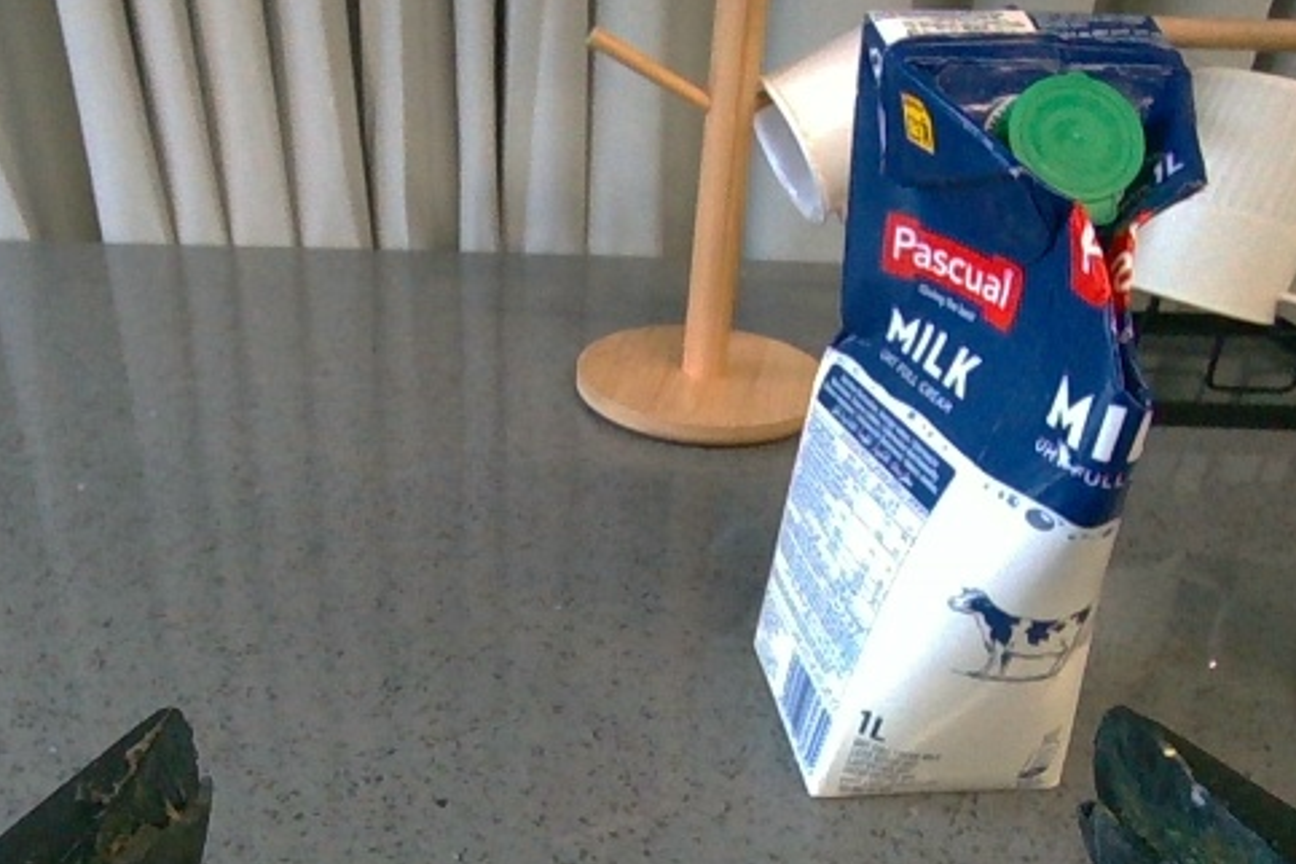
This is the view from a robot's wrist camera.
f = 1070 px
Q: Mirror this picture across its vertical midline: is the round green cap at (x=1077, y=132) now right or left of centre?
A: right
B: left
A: B
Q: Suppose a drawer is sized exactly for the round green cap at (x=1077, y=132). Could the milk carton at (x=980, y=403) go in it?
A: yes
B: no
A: B
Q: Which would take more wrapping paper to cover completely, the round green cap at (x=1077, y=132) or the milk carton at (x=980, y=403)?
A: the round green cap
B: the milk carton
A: B
